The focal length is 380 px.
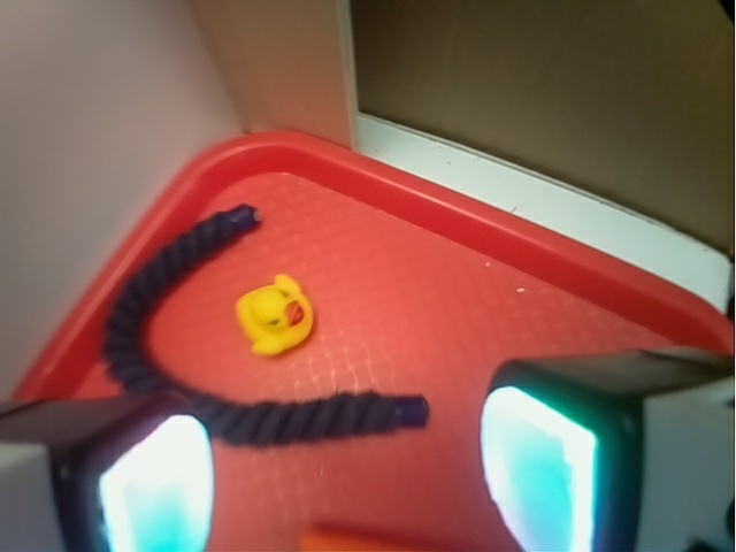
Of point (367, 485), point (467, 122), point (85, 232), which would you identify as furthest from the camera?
point (467, 122)

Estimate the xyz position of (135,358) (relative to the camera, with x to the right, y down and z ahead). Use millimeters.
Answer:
(-98, 35, 169)

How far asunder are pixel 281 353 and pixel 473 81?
16.0cm

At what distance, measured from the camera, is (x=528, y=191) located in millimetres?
202

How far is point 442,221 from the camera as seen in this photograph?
183 millimetres

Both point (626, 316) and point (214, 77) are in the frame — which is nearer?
point (626, 316)

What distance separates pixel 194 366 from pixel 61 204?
92 mm

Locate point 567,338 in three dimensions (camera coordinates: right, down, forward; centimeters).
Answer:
(9.7, 2.5, 16.5)

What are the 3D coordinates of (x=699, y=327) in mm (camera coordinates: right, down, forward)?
(152, 20, 151)

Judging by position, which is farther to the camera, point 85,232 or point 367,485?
point 85,232

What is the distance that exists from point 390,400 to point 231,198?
13.6 cm

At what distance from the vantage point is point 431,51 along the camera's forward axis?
17.7cm

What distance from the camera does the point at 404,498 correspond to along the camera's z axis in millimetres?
147

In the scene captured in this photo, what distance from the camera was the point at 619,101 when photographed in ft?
0.502

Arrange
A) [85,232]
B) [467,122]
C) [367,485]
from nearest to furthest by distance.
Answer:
[367,485] < [85,232] < [467,122]

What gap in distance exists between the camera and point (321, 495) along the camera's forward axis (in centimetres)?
15.0

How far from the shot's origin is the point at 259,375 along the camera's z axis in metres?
0.171

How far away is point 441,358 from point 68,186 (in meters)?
0.178

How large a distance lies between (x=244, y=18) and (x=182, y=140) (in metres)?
0.068

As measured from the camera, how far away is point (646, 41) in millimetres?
128

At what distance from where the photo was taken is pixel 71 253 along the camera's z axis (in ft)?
0.553

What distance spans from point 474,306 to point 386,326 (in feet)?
0.135

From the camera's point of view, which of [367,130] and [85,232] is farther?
[367,130]
